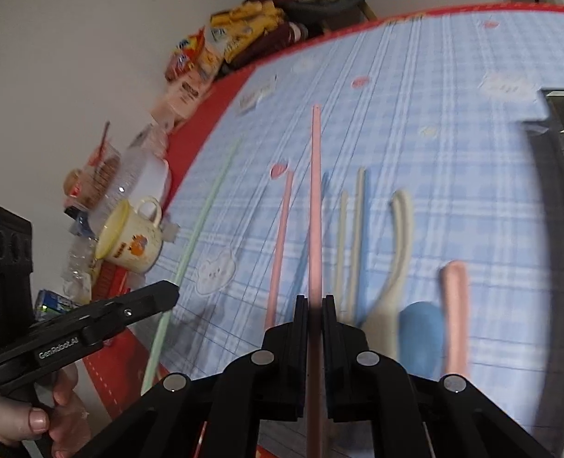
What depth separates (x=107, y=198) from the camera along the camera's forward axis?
0.42m

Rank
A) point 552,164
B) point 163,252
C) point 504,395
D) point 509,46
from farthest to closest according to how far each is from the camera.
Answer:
point 163,252
point 509,46
point 552,164
point 504,395

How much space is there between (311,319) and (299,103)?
347mm

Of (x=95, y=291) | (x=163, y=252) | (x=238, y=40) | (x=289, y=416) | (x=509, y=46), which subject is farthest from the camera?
(x=238, y=40)

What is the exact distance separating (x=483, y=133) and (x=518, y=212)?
0.276 ft

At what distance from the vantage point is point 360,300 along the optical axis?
0.20m

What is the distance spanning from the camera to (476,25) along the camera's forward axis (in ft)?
0.83

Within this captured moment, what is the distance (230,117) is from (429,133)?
39.0 cm

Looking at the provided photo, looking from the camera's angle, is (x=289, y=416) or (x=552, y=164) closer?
(x=289, y=416)

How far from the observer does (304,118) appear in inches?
14.08

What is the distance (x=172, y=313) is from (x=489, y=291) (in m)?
0.33

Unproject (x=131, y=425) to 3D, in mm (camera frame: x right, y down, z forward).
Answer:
(-40, 50, 52)

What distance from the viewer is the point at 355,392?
6.9cm

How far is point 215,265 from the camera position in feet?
1.04

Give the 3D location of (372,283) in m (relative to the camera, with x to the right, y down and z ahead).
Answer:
(0.065, 0.040, 0.197)

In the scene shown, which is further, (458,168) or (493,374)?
(458,168)

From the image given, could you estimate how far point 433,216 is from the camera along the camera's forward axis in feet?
0.62

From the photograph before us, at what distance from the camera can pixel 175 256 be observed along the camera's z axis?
0.39 metres

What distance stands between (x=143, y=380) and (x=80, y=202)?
0.32 m

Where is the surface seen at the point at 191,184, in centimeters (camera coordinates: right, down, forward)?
(-15.6, -7.4, 46.4)

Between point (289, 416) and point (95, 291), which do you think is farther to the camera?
point (95, 291)

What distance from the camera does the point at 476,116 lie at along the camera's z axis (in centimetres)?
20.2

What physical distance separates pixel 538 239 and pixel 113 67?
0.96m
